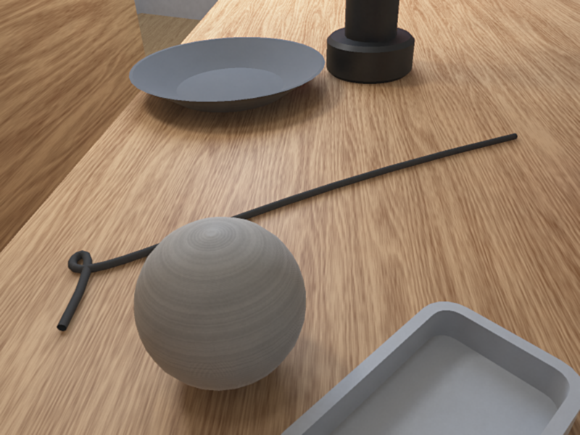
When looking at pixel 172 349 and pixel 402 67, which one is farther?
pixel 402 67

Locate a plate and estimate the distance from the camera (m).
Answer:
(227, 72), 0.507 m

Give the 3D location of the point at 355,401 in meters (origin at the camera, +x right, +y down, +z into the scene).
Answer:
(0.025, 0.069, 0.188)

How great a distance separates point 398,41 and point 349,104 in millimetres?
86

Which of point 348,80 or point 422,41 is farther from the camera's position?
point 422,41

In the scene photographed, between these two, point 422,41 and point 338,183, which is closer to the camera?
point 338,183

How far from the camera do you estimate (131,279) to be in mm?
262

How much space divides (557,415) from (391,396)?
5.7 centimetres

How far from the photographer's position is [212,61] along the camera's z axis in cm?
52.1

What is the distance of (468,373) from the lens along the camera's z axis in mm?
203

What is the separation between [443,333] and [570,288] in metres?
0.08

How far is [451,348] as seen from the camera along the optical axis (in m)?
0.21

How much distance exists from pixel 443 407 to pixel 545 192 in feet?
0.60

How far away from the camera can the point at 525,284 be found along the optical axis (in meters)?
0.25

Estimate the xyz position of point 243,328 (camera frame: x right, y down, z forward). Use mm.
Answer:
(-15, 37, 168)

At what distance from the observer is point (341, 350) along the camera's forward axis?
0.22 metres

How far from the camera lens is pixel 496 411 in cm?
18.9

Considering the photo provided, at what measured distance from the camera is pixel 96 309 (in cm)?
24.4
